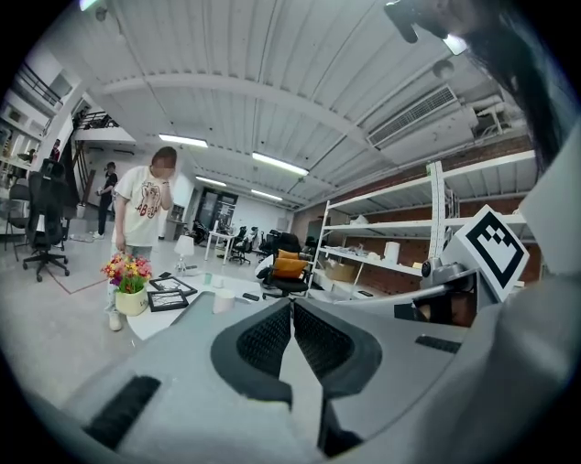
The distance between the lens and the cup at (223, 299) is 1.5 feet.
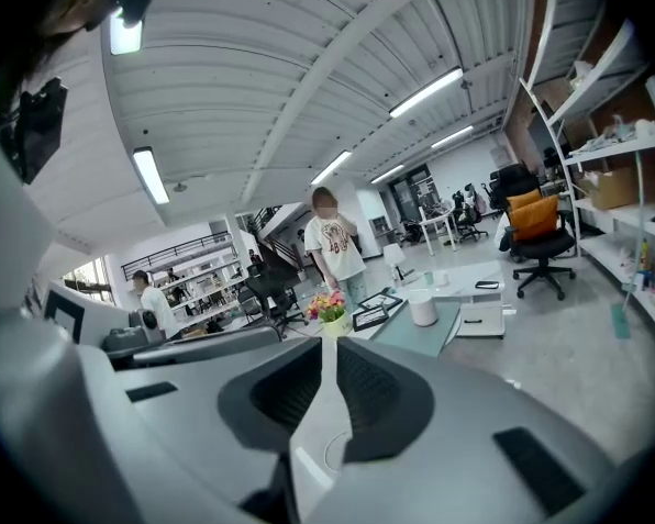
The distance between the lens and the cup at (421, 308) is 1.6 feet.
